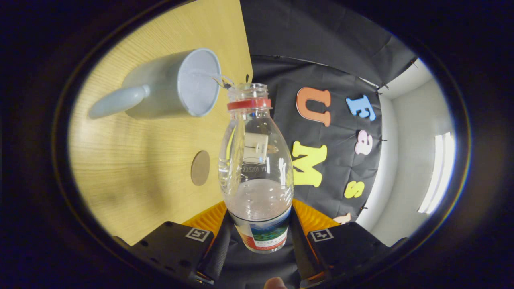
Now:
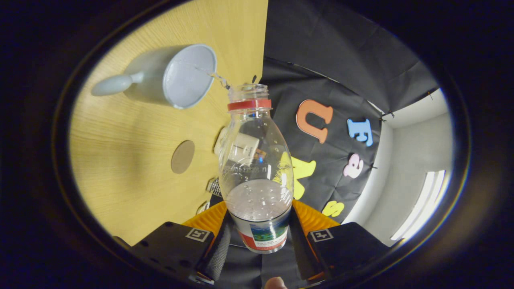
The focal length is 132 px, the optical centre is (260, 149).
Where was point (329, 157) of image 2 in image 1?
[337, 138]
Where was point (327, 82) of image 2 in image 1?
[316, 68]
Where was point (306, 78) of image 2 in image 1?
[296, 67]
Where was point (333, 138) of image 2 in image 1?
[337, 119]
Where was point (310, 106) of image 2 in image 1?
[307, 93]
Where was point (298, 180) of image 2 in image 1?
[314, 167]
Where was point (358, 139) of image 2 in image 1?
[361, 115]
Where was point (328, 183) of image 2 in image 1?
[343, 164]
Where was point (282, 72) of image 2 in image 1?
[271, 66]
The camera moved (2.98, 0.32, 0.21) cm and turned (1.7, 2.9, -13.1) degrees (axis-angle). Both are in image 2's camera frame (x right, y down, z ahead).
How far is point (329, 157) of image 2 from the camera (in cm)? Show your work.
Match in image 1: (337, 138)
Lens distortion: too large to triangulate
Depth ≈ 95.9 cm
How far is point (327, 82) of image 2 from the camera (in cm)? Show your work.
Match in image 1: (316, 68)
Lens distortion: too large to triangulate
Depth ≈ 91.1 cm
